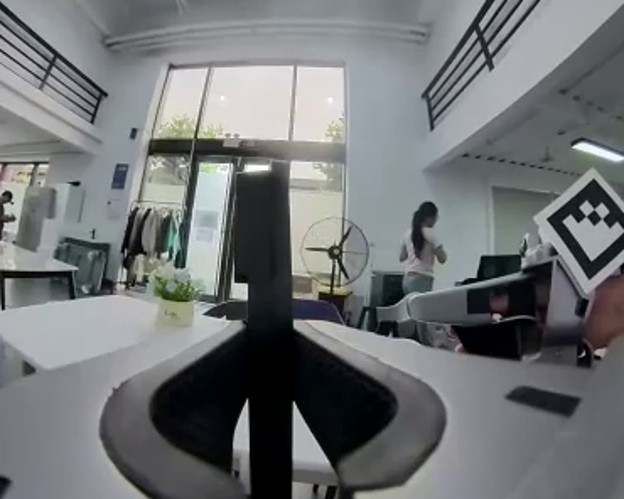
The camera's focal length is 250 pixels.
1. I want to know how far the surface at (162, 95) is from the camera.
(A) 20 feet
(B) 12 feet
B
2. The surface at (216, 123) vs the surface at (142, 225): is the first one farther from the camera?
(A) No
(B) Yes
B
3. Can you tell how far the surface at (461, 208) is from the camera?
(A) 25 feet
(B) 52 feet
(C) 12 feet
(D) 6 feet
C
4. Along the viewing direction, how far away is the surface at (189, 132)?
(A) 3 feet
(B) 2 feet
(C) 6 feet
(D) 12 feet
D
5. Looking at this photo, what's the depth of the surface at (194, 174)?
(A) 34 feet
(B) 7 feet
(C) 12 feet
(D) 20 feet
C
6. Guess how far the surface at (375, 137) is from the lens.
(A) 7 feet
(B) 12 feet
B
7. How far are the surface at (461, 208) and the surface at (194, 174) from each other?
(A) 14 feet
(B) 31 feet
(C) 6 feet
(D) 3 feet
A
